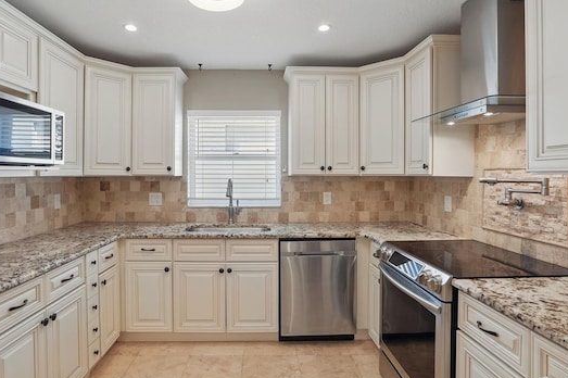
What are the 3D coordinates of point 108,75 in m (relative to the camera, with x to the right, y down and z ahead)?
(-1.54, -0.99, 2.70)

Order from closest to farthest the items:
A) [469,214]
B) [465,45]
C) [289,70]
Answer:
[465,45], [469,214], [289,70]

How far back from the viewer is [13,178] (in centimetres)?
220

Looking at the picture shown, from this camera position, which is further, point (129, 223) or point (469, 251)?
point (129, 223)

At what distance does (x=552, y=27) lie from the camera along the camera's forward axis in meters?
1.34

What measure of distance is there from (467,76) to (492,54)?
217 millimetres

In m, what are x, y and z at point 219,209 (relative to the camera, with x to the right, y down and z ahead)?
(-0.65, 0.20, 3.21)

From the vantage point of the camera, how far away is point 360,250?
269cm

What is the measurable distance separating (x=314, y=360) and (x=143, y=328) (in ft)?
4.57

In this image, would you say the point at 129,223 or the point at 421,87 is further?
the point at 129,223

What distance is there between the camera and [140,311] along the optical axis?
2605mm

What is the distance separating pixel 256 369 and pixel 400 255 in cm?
132

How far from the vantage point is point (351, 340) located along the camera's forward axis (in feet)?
9.13

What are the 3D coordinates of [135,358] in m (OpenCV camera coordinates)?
(-1.14, 1.30, 2.44)

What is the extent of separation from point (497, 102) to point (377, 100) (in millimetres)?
1293

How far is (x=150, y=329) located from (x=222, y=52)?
2.41 metres

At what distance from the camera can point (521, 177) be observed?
6.44 ft

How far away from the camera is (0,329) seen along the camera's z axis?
1.36 meters

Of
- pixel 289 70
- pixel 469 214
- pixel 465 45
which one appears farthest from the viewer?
pixel 289 70

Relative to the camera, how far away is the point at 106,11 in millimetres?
2003

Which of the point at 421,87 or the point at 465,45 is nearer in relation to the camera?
the point at 465,45

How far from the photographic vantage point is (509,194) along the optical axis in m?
2.02

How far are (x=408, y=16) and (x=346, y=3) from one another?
0.50 metres
